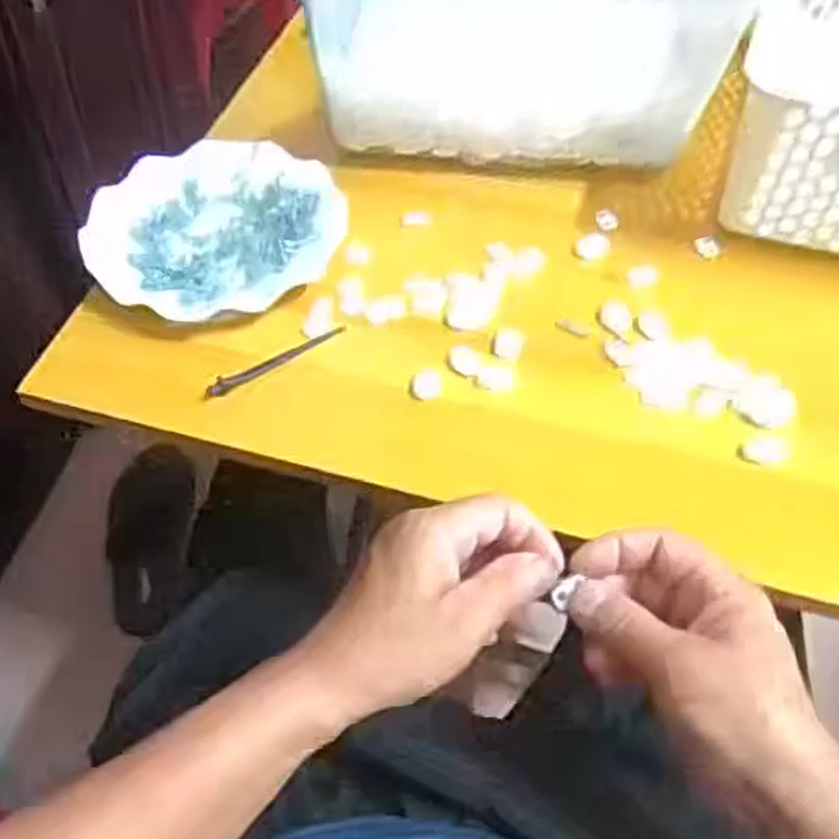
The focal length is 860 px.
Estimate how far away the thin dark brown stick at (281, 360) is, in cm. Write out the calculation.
Opposite edges: (204, 397), (337, 327)
Actual size: about 9.9 cm
Size in pixels = sqrt((337 - 204)^2 + (397 - 327)^2) = 150 px
Depth = focal length * actual size / size in pixels = 860 * 9.9 / 150 = 56.8 cm
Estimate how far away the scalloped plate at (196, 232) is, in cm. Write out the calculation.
Opposite edges: (78, 249), (347, 203)
Actual size: about 19.9 cm
Size in pixels = sqrt((347 - 78)^2 + (249 - 203)^2) = 273 px
Depth = focal length * actual size / size in pixels = 860 * 19.9 / 273 = 62.7 cm
